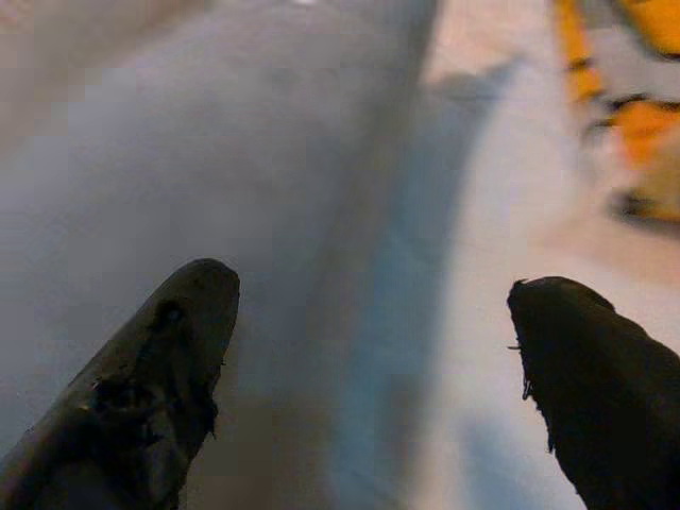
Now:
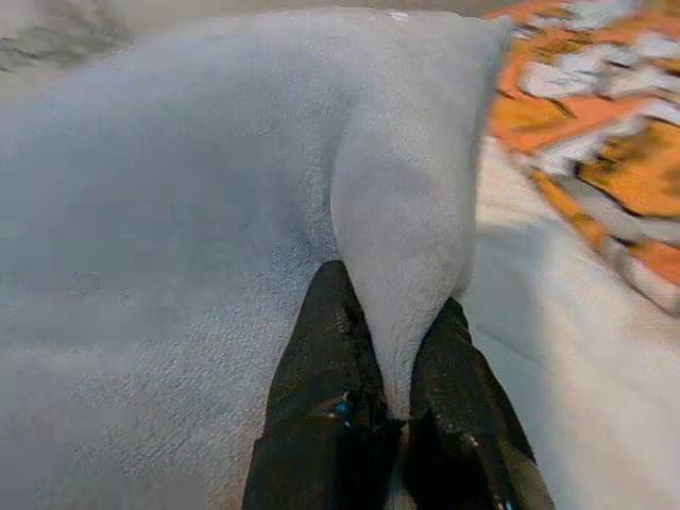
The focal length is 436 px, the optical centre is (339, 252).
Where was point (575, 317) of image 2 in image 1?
[490, 188]
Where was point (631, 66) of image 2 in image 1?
out of view
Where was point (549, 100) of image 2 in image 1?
out of view
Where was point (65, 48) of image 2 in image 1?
out of view
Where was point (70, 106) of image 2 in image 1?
out of view
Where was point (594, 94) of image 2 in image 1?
out of view
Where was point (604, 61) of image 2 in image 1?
out of view
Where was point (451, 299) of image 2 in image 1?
on the gripper
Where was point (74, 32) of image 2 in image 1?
out of view
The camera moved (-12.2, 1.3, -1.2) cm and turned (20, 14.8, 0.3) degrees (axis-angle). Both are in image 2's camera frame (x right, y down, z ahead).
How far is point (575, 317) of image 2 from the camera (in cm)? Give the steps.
Same point in image 1: (490, 188)
Lens distortion: small
Without the rotation = (490, 188) rotated by (-20, -14.8, -0.3) degrees = (372, 342)
Disparity in x = 372 - 575 = -203 px
Pixels from centre = 372 - 339 = 33 px
Depth = (focal length · move right - pixels from centre · move ahead) / disparity = (436 · (-12.2) - 33 · (-1.2)) / (-203) = (-5319.2 - (-39.6)) / (-203) = -5279.6 / (-203) = 26.0 cm
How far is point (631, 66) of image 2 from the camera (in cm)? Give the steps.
Same point in image 1: out of view, so can't triangulate
Estimated depth ≈ 44.6 cm
